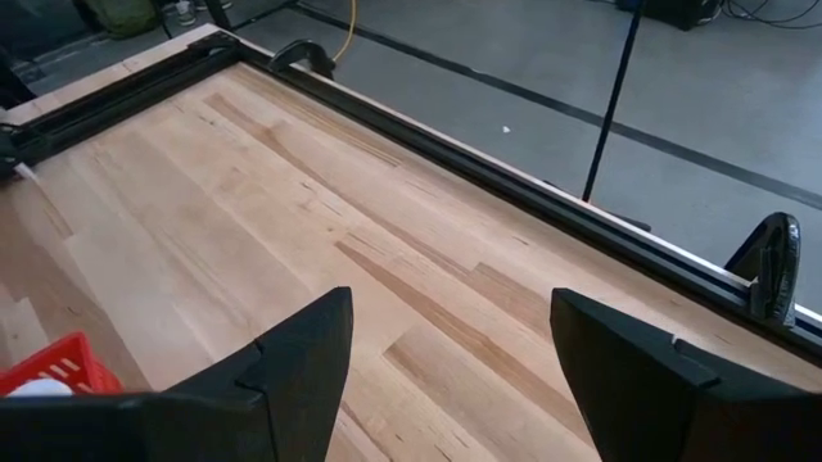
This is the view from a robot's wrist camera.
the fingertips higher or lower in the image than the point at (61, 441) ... higher
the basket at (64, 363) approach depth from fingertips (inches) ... 5
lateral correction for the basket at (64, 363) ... left
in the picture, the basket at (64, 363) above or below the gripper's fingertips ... below
